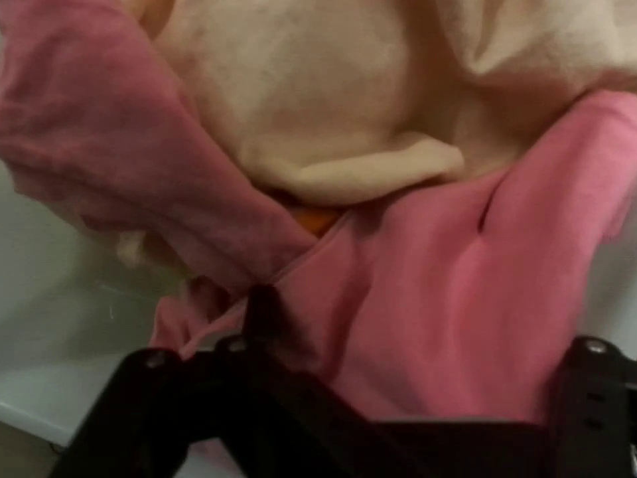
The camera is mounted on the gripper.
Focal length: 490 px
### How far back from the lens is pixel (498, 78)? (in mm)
144 millimeters

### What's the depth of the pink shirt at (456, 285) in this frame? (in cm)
13.2 centimeters

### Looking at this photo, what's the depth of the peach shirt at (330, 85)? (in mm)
140 millimeters

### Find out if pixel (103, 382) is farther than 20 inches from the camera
No

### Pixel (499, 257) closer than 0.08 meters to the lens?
No

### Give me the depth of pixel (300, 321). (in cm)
14.4 centimeters

